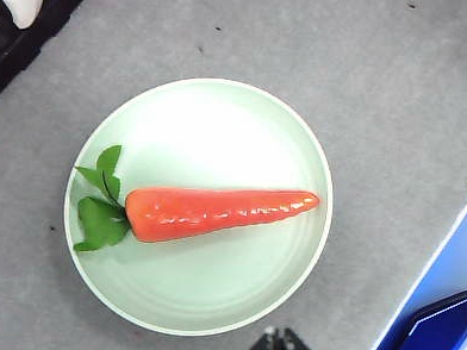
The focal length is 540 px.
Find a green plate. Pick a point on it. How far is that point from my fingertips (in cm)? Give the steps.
Where the fingertips would meet: pixel (278, 346), depth ≈ 13.3 cm
Green plate: pixel (200, 132), depth ≈ 43.6 cm
Forward = object depth − fingertip depth = 43.6 − 13.3 = 30.3 cm
Right of the fingertips ≈ -6.3 cm
Down from the fingertips ≈ -11.2 cm
Total distance = √(forward² + right² + down²) = √(30.3² + (-6.3)² + (-11.2)²) = 32.9 cm
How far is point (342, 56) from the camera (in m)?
0.45
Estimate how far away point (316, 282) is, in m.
0.40
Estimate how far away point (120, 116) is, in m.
0.42
